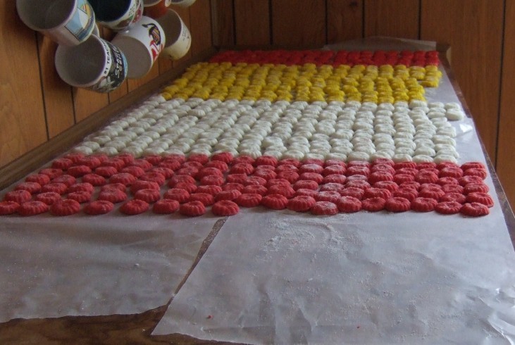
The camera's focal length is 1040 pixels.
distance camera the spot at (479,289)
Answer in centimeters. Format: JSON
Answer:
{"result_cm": 98.0}
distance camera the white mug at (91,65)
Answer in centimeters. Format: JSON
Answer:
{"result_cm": 134.8}
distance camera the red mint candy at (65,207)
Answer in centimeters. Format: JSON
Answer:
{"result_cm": 114.9}
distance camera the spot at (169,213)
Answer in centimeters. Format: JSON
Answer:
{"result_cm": 114.7}
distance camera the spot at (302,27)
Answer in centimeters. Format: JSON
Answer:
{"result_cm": 197.4}
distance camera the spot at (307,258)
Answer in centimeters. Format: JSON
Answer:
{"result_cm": 104.1}
